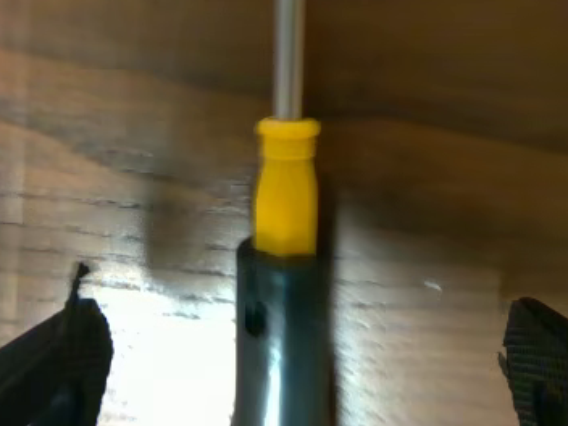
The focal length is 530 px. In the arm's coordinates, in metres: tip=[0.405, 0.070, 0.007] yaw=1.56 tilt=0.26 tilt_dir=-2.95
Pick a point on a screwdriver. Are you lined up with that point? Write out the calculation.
Screwdriver: at (283, 212)
Where the gripper would land: (302, 339)
Gap right in the picture: about -0.004 m
Gap up in the picture: about 0.024 m
Picture right, in the arm's axes = (cos(yaw), sin(yaw)) = (cos(1.56), sin(1.56)) = (0.011, 1.000)
Picture up, in the arm's axes = (-sin(yaw), cos(yaw)) = (-1.000, 0.011)
Move = gap right * picture right + gap up * picture up = -0.004 * (0.011, 1.000) + 0.024 * (-1.000, 0.011) = (-0.024, -0.004) m
Target = tip + move = (0.405, 0.070) + (-0.024, -0.004) = (0.381, 0.066) m
Length of the move = sqrt((-0.024)^2 + (-0.004)^2) = 0.024 m
Lined up (within 0.02 m)? 0.024 >= 0.02, so no
